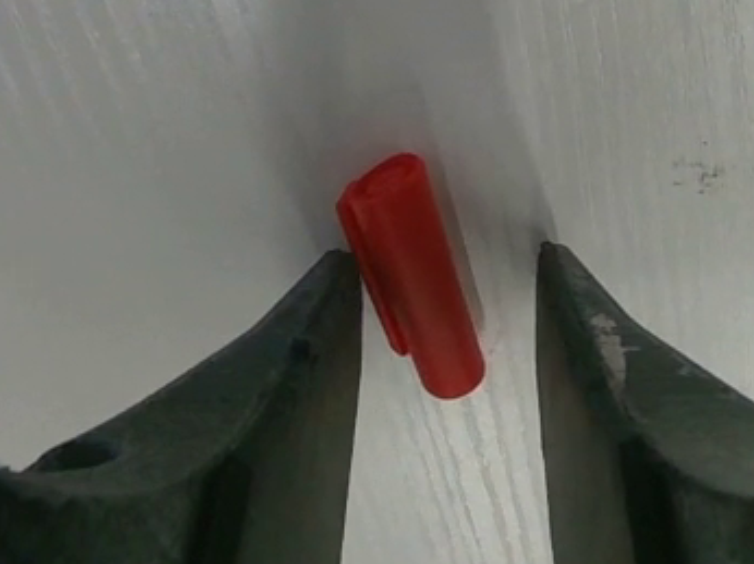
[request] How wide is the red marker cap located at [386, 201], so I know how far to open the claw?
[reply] 0.014 metres
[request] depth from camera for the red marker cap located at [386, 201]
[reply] 0.134 metres
